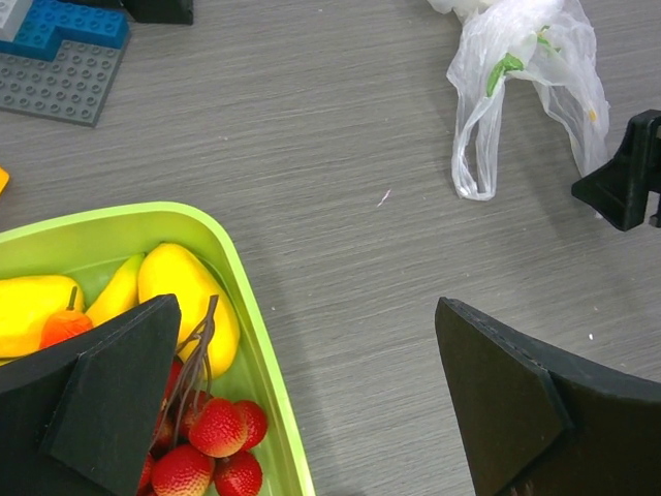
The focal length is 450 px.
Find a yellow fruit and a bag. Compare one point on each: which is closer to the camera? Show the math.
Yellow fruit: pixel (176, 274), depth ~ 36.0 cm
Bag: pixel (528, 40), depth ~ 42.9 cm
Comparison: 36.0 < 42.9
Answer: yellow fruit
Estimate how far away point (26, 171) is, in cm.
43.9
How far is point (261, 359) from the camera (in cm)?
33.1
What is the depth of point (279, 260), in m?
0.429
